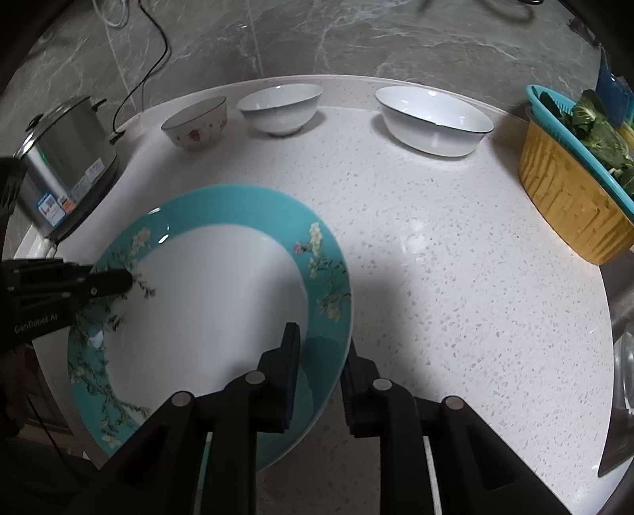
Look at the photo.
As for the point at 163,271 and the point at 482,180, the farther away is the point at 482,180.
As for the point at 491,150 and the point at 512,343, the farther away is the point at 491,150.
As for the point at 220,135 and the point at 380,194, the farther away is the point at 220,135.
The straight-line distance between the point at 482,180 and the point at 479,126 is 9.8 cm.
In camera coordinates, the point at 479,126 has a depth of 23.1 cm.
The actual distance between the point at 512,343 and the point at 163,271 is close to 27.2 cm.
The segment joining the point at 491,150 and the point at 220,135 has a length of 41.4 cm.
